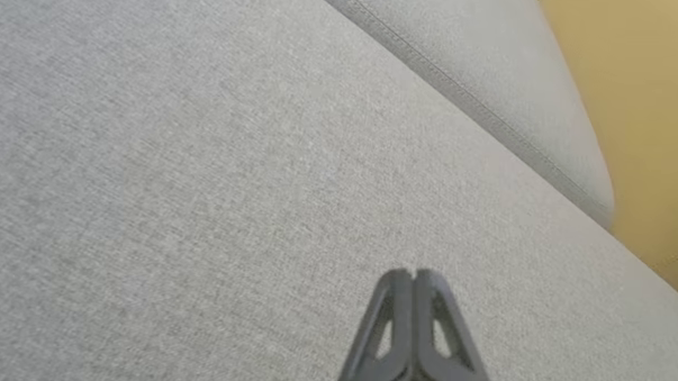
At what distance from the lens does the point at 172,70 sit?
0.836 feet

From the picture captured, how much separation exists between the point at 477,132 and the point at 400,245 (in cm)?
21.7

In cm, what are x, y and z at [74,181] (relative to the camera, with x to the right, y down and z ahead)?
(-8.5, -0.2, 19.1)

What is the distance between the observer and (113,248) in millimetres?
184

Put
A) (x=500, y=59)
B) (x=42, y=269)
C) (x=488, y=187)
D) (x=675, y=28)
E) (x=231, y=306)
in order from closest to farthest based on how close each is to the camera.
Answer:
(x=42, y=269), (x=231, y=306), (x=488, y=187), (x=500, y=59), (x=675, y=28)

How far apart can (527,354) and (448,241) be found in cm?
7.3

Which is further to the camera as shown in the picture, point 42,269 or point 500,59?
point 500,59

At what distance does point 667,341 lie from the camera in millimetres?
393

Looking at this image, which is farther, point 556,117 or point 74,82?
point 556,117

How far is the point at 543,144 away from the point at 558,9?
2.981 ft

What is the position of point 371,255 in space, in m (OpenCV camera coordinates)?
(0.015, 0.030, 0.249)

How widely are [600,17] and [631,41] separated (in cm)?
18.0

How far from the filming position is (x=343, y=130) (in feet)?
0.993

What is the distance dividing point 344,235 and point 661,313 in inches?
13.35

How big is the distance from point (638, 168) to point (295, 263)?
2.539 ft

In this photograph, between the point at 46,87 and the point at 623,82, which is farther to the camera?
the point at 623,82

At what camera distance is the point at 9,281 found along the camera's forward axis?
0.528ft

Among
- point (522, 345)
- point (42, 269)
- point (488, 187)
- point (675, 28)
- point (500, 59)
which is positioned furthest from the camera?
point (675, 28)

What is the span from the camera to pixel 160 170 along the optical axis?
0.213m

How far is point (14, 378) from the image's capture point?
0.148 metres

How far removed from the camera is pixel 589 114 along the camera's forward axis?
101.1cm

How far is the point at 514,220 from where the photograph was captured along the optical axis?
0.361 metres

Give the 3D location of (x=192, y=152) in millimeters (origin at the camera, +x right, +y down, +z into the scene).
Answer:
(-57, -15, 228)
